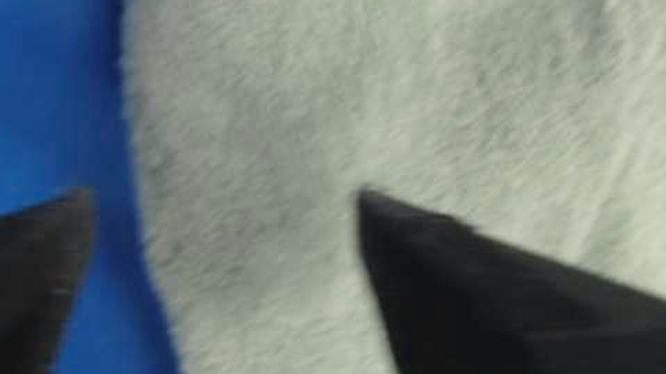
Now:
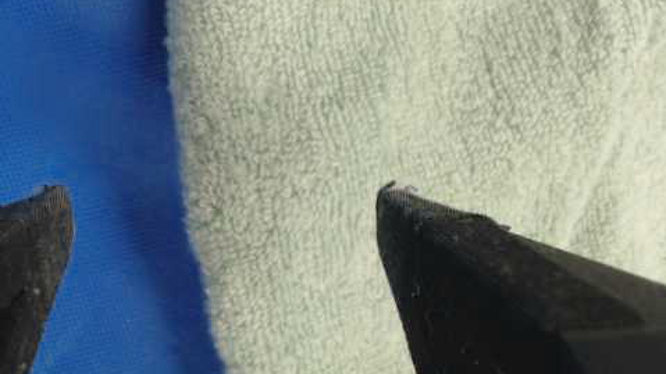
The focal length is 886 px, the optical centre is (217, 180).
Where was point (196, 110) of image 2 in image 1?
[151, 139]
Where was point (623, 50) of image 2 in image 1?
[634, 57]
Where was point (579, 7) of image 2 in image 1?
[583, 10]
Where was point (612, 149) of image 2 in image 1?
[622, 163]
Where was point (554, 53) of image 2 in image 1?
[554, 62]
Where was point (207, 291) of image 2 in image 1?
[171, 332]
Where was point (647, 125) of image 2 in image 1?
[661, 136]
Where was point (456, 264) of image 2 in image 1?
on the gripper
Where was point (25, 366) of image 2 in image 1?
on the gripper
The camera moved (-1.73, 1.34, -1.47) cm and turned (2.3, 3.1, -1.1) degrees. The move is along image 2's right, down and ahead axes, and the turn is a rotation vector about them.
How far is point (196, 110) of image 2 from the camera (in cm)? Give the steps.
In image 1: (151, 139)
Lens distortion: small
With the camera's turn undone = (151, 139) rotated by (-2.3, -3.1, 1.1) degrees = (103, 173)
Parallax in x = 103 - 196 = -93 px
Pixels from centre = 103 - 217 = -114 px
Depth = (focal length · move right - pixels from centre · move ahead) / parallax = (886 · (-1.73) - (-114) · (-1.47)) / (-93) = (-1532.78 - 167.58) / (-93) = -1700.36 / (-93) = 18.3 cm
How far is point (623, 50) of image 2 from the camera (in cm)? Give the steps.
In image 1: (634, 57)
Lens distortion: small
With the camera's turn undone = (634, 57) rotated by (-2.3, -3.1, 1.1) degrees = (577, 103)
Parallax in y = 103 - 50 = 53 px
Pixels from centre = 103 - 180 = -77 px
Depth = (focal length · move down - pixels from centre · move ahead) / parallax = (886 · 1.34 - (-77) · (-1.47)) / 53 = (1187.24 - 113.19) / 53 = 1074.05 / 53 = 20.3 cm
